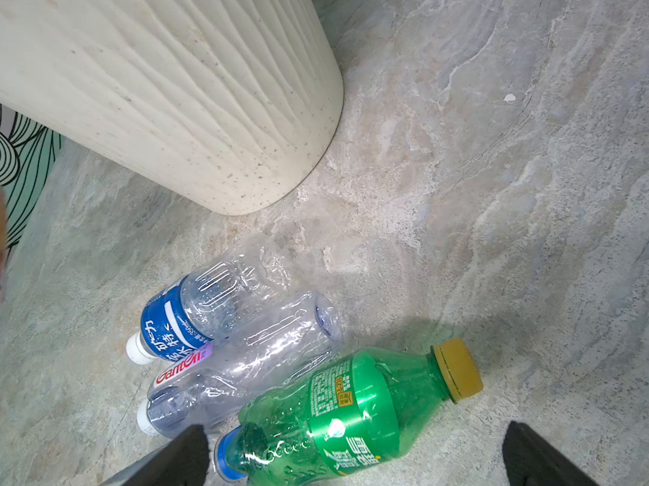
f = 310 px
Operator: Would a hand coming straight in from the right edge of the frame pass the green bottle seen at (346, 419)'s horizontal position before reaching the yellow cap seen at (455, 360)'s?
Robot: No.
Operator: Claim one: the green bottle seen at (346, 419) is bigger than the yellow cap seen at (455, 360). Claim two: the yellow cap seen at (455, 360) is bigger than the green bottle seen at (346, 419). Which claim is true, claim one or claim two?
Robot: Claim one.
Operator: Pushed sideways the long way to the frame's border, which border does the yellow cap seen at (455, 360) hit, right or left?
Robot: Left.
Operator: If the camera can't move and both are equally far away, which of the yellow cap seen at (455, 360) or the green bottle seen at (346, 419) would need a more wide-angle setting to fill the picture?
Robot: The green bottle.
